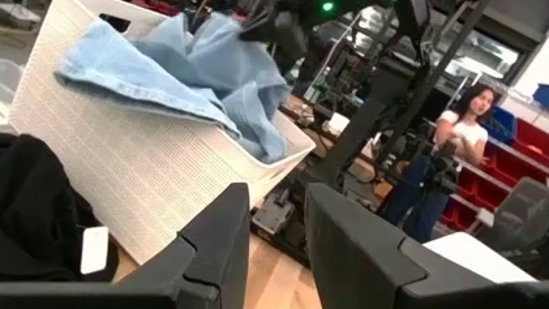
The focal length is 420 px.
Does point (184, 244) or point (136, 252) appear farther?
point (136, 252)

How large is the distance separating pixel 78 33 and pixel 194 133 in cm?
21.3

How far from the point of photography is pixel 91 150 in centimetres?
54.1

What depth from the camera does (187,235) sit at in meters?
0.076

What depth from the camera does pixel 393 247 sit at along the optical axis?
0.073m

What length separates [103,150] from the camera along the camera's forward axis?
533 mm

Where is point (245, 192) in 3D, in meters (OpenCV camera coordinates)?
(-0.007, 0.009, 0.102)

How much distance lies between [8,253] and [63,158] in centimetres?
21.7

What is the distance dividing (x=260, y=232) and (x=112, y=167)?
35.5 cm

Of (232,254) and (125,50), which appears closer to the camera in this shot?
(232,254)

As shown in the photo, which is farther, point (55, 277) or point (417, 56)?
point (417, 56)

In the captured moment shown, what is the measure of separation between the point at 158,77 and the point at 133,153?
0.348ft

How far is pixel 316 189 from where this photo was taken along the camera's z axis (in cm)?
10.1

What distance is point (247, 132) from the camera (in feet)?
1.787

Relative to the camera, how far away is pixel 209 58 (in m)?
0.542

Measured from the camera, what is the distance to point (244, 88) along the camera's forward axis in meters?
0.539

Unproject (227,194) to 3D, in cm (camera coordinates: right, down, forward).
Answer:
(-1.1, 0.9, 9.6)
